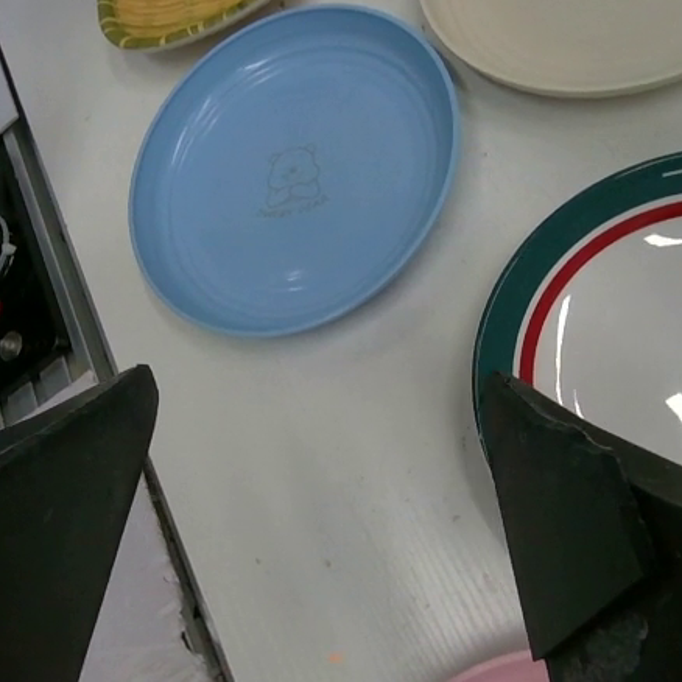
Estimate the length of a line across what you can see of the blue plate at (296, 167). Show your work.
True span: about 19.7 cm
Edge pixels: (165, 301), (424, 42)
Apparent span = sqrt((424 - 165)^2 + (301 - 42)^2) = 366 px
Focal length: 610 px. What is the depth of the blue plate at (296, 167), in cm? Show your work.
Depth = focal length * true span / apparent span = 610 * 19.7 / 366 = 32.8 cm
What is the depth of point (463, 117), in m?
0.33
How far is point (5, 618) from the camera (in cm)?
8.5
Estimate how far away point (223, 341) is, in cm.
34.5
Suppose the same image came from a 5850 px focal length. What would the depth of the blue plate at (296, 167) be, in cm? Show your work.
Depth = focal length * true span / apparent span = 5850 * 19.7 / 366 = 314.9 cm
